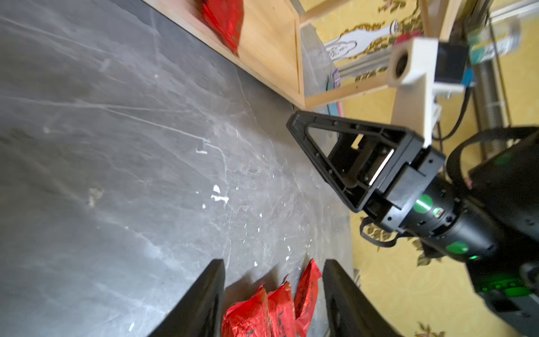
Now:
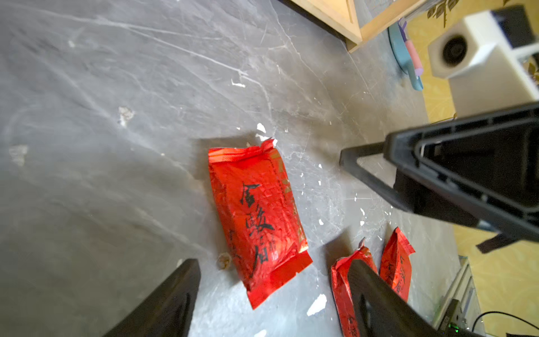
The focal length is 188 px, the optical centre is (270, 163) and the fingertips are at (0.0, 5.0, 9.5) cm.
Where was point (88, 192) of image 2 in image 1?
[50, 277]
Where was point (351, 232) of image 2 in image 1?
[278, 267]
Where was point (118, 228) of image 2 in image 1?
[76, 306]
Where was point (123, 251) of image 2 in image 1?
[79, 327]
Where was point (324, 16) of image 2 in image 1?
[278, 90]
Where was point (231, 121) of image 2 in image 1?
[191, 187]
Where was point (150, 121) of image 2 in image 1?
[118, 197]
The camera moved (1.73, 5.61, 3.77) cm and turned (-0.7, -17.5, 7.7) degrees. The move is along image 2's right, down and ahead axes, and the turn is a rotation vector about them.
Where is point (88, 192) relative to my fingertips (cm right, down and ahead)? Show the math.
In image 1: (50, 277)
Lens distortion: small
Corrected for the turn = (50, 277) rotated by (0.7, 17.5, -7.7) degrees = (165, 267)
Shift in x = 165 - 88 = 77 px
Pixels from centre = 165 - 270 = -105 px
Depth = (focal length × move right - pixels from centre × move ahead) / shift = (188 × 1.73 - (-105) × 3.77) / 77 = (325.24 - (-395.85)) / 77 = 721.09 / 77 = 9.4 cm
Right of the camera = (x - centre x) × depth / focal length = (88 - 270) × 9.4 / 188 = -9.1 cm
Down from the camera = (y - centre y) × depth / focal length = (192 - 163) × 9.4 / 188 = 1.5 cm
Offset = (right, down, depth) - fingertips = (-9.1, 1.5, 9.4) - (0.0, 5.0, 9.5) = (-9.1, -3.5, -0.1) cm
Between the fingers? no
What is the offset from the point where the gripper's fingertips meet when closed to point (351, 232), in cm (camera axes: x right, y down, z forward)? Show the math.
In image 1: (278, 267)
Lens distortion: small, but non-square pixels can throw off triangulation
Depth ≈ 22.3 cm
Right of the camera ≈ 9.6 cm
Down from the camera ≈ 7.6 cm
Offset = (right, down, depth) - fingertips = (9.6, 7.6, 22.3) - (0.0, 5.0, 9.5) = (9.6, 2.6, 12.8) cm
Between the fingers? no
